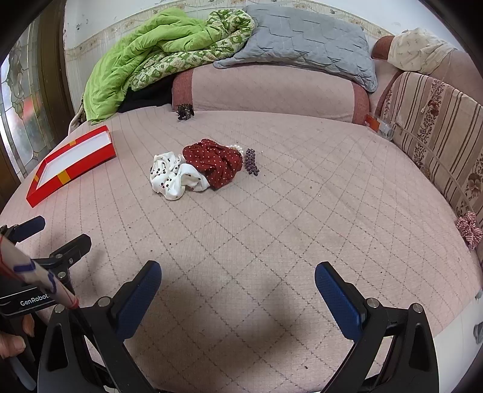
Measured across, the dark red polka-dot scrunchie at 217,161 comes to 7 centimeters.
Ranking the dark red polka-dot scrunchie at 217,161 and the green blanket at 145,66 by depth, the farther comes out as the green blanket.
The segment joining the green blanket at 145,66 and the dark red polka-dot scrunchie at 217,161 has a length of 71 centimeters.
